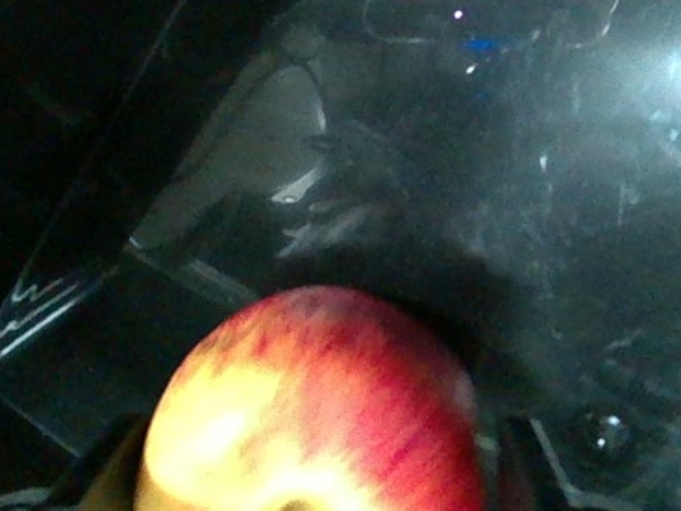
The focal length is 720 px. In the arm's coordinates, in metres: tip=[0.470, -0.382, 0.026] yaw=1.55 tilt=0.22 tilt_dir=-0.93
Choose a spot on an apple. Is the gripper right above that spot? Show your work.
Apple: pixel (317, 456)
Where the gripper would land: (323, 468)
Offset right in the picture ≈ 0.007 m
Offset up in the picture ≈ 0.025 m
Picture right, in the arm's axes = (cos(yaw), sin(yaw)) = (cos(1.55), sin(1.55)) = (0.021, 1.000)
Picture up, in the arm's axes = (-sin(yaw), cos(yaw)) = (-1.000, 0.021)
Move = offset right × picture right + offset up × picture up = 0.007 × (0.021, 1.000) + 0.025 × (-1.000, 0.021) = (-0.025, 0.008) m
Target = tip + move = (0.470, -0.382) + (-0.025, 0.008) = (0.445, -0.374) m
Distance to move = √((-0.025)² + 0.008²) = 0.026 m
Lined up (within 0.02 m)? 0.026 ≥ 0.02, so no
